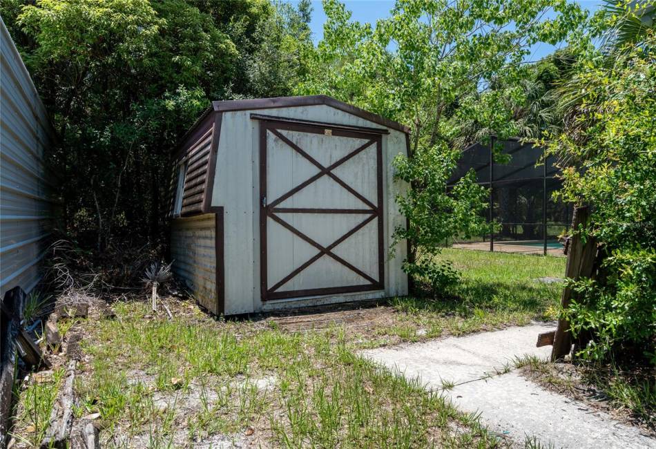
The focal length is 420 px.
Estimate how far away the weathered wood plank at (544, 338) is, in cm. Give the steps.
Opposite edges: (537, 338), (554, 338)
Real size ≈ 14.7 cm
Size in the image = 554 - 537 = 17 px
Depth = focal length * real size / size in the image = 420 * 14.7 / 17 = 363.2 cm
